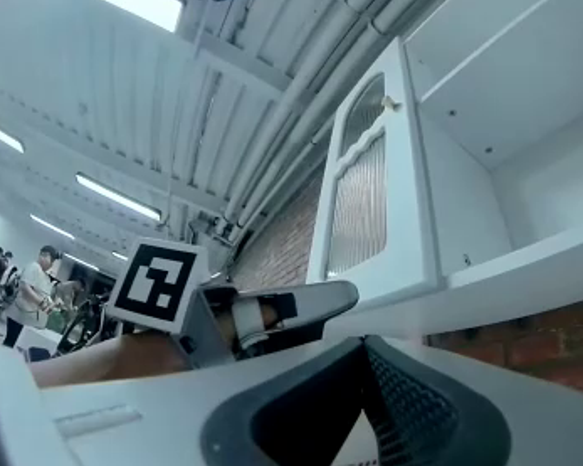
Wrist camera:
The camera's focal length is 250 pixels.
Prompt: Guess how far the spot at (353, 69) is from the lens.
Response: Relative to the camera, the spot at (353, 69) sits at a depth of 115.5 centimeters.

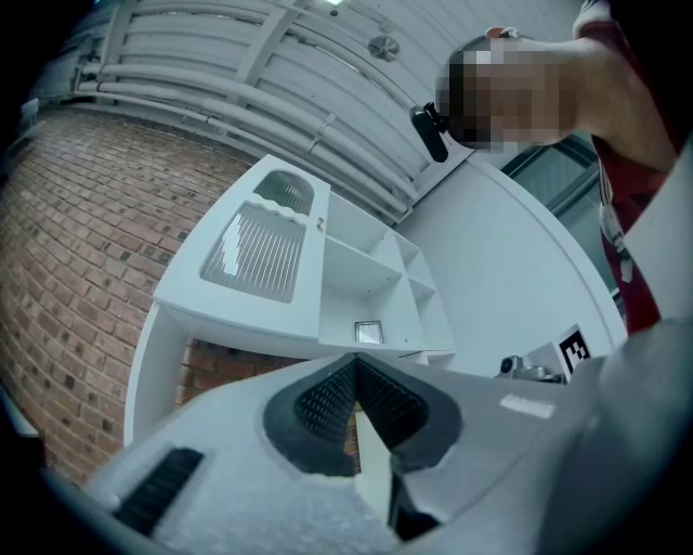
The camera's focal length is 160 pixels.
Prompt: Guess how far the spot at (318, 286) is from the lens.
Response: Relative to the camera, the spot at (318, 286) sits at a depth of 36.1 centimeters.

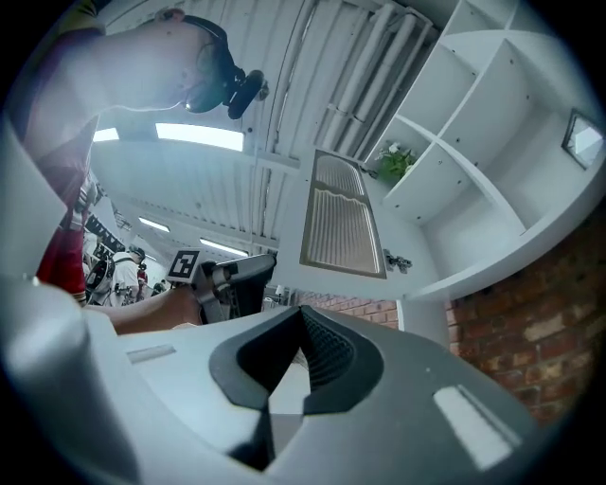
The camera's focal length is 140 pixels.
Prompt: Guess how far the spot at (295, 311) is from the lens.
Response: Relative to the camera, the spot at (295, 311) sits at a depth of 9.8 centimeters.

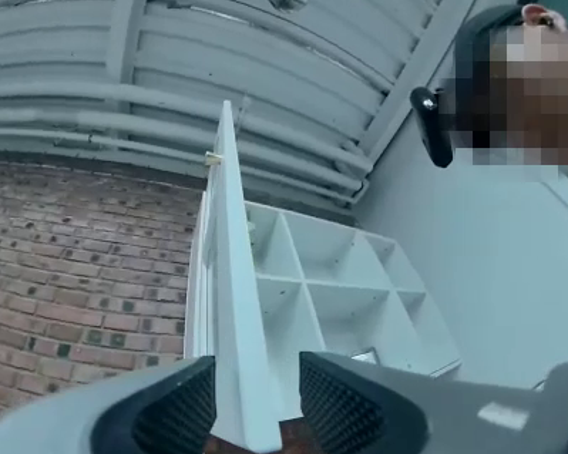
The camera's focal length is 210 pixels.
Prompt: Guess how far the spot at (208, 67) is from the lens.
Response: Relative to the camera, the spot at (208, 67) sits at a depth of 118.9 centimeters.

